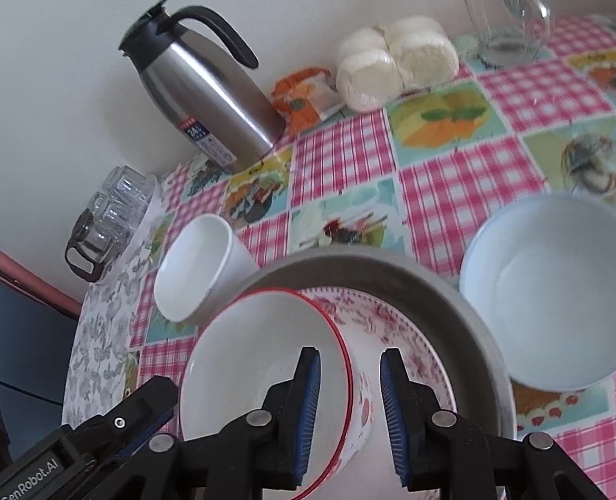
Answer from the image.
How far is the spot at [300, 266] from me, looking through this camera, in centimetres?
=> I'd estimate 22.5 centimetres.
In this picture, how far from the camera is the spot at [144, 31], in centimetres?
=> Depth: 30.2 centimetres.
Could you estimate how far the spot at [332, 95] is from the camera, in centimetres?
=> Its depth is about 39.1 centimetres.
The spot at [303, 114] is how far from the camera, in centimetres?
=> Close to 39.9 centimetres.
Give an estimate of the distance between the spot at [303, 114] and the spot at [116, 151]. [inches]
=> Estimated: 20.1 inches.
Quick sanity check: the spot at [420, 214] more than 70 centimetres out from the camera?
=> nope
